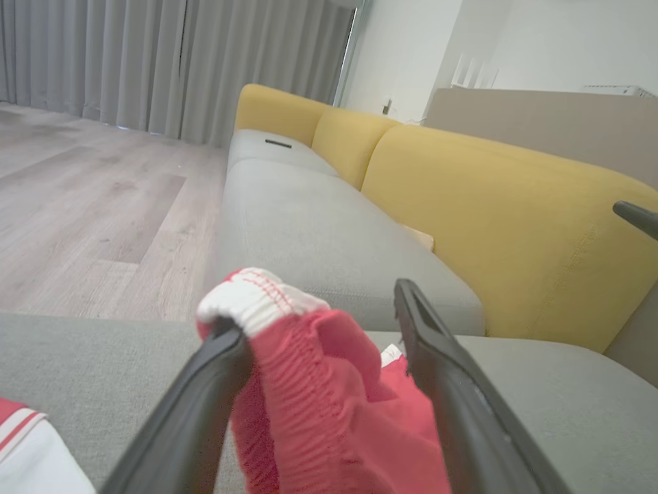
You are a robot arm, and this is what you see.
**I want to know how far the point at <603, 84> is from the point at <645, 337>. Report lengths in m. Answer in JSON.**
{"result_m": 0.96}

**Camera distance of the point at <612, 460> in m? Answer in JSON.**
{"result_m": 0.33}

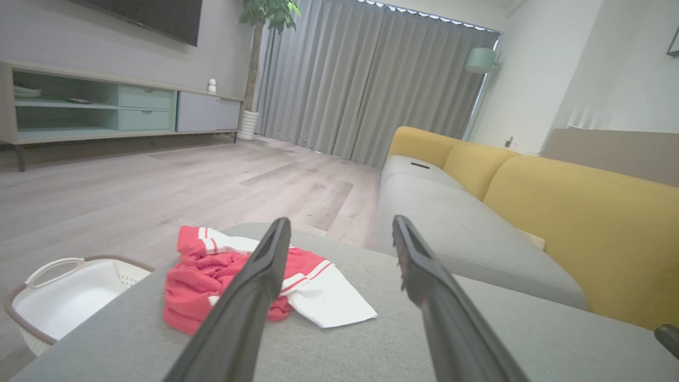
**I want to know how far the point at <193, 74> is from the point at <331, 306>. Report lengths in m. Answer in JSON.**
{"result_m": 3.01}

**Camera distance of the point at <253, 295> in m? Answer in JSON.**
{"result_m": 0.07}

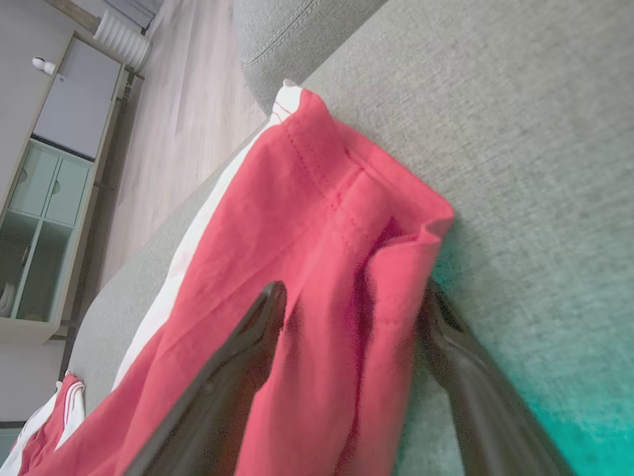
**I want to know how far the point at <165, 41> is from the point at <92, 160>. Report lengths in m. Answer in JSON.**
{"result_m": 1.08}

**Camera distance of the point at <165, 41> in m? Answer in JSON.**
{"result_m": 2.54}

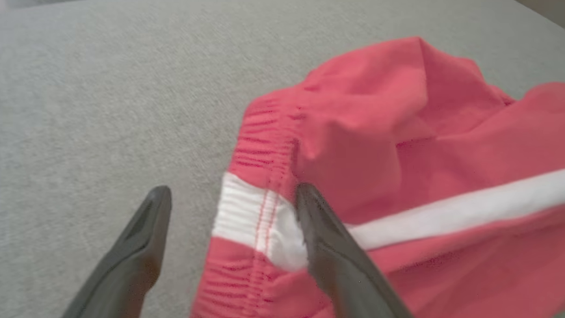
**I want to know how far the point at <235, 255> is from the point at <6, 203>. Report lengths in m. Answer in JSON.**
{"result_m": 0.11}

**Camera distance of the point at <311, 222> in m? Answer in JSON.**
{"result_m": 0.09}

